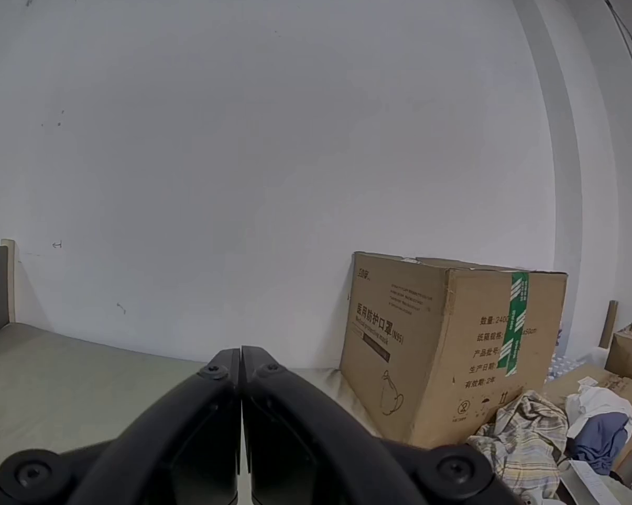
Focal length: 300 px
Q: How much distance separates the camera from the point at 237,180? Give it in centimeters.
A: Depth: 108.8 cm.
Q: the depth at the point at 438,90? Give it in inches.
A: Somewhere near 49.7 in.
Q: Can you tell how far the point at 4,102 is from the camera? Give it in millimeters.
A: Around 768 mm.
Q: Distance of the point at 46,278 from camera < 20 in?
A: No
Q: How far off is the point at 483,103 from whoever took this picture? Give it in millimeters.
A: Somewhere near 1327 mm.
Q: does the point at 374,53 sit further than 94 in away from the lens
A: No
